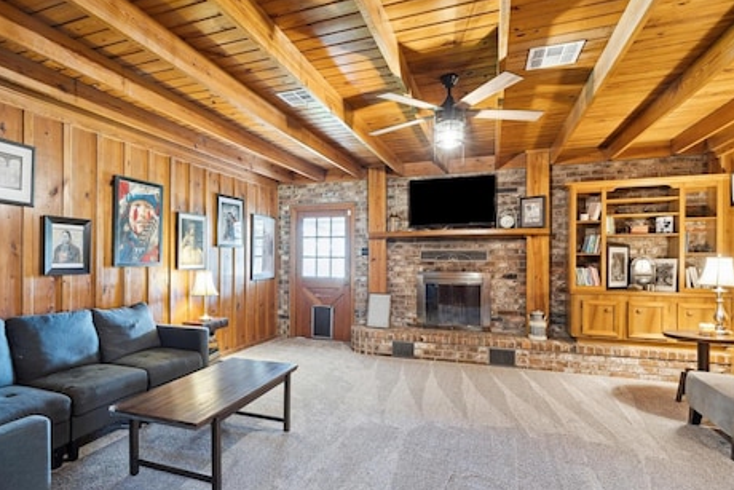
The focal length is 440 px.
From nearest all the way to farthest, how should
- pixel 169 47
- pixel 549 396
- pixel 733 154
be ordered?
pixel 169 47, pixel 549 396, pixel 733 154

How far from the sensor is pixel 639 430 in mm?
3429

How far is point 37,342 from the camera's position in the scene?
9.27 feet

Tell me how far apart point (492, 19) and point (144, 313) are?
3.58 meters

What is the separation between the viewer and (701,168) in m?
5.40

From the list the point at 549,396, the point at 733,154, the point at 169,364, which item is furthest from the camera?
the point at 733,154

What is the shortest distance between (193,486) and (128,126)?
124 inches

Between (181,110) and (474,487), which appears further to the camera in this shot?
(181,110)

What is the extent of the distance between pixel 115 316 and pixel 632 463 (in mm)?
3920

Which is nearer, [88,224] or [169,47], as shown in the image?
[169,47]

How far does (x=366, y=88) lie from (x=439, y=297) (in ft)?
11.3

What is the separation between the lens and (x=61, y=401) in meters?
2.42

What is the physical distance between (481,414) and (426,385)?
833 mm

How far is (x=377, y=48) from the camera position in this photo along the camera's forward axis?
111 inches

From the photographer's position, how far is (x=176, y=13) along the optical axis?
2307 mm

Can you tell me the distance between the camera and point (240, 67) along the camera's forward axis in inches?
118

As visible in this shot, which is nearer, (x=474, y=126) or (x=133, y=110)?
(x=133, y=110)

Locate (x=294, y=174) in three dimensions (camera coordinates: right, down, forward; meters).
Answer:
(-1.13, -1.06, 6.57)

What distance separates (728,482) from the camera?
8.81ft

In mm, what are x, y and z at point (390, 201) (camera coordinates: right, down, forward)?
(305, -619, 6411)

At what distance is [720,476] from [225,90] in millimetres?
3949

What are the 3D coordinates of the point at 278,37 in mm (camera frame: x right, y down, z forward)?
(-533, -1222, 2558)

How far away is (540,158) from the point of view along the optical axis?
578 centimetres
